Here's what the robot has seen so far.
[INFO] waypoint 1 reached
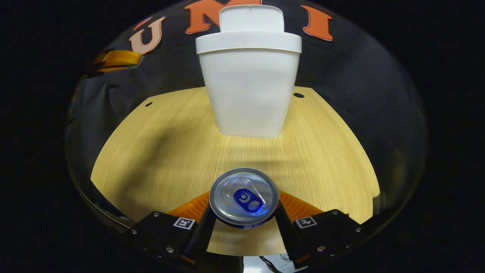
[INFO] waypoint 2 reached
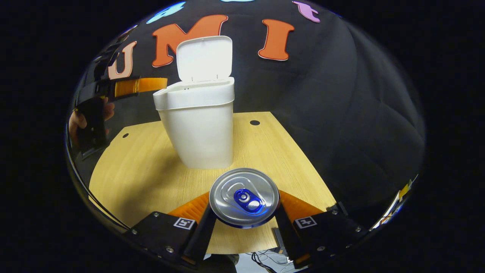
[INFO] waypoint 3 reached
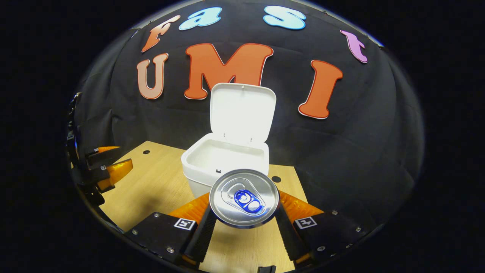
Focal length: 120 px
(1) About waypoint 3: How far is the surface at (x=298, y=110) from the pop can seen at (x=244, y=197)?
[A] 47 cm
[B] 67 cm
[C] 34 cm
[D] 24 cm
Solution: [A]
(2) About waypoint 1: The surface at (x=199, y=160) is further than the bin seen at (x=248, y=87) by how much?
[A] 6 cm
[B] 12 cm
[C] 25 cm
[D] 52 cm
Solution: [A]
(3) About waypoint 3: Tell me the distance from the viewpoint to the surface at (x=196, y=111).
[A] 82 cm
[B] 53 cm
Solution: [B]
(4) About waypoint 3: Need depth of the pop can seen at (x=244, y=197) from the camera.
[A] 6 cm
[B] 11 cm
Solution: [B]
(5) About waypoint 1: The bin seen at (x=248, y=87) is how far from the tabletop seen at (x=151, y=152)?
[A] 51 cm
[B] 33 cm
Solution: [B]
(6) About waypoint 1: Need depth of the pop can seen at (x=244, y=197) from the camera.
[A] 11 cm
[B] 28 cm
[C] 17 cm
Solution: [A]
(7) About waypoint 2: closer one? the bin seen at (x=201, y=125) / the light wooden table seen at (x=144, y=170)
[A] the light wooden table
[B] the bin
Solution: [B]
